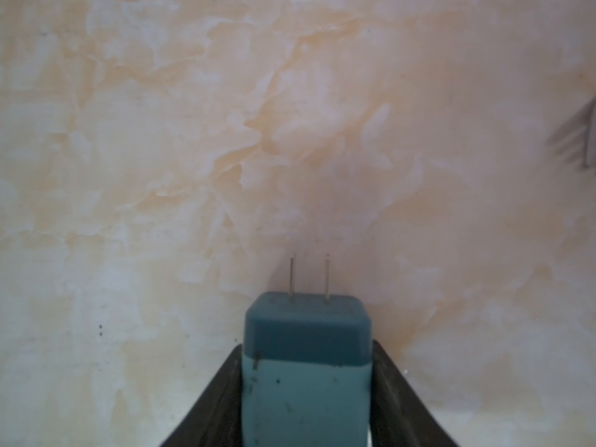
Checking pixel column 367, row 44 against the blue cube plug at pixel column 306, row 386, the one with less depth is the blue cube plug at pixel column 306, row 386.
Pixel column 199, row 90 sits 112 mm from the camera.
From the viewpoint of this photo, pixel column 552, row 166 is 98 mm away.
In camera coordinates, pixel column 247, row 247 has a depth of 108 mm.
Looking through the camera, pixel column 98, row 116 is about 116 mm away.
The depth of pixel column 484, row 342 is 99 mm.
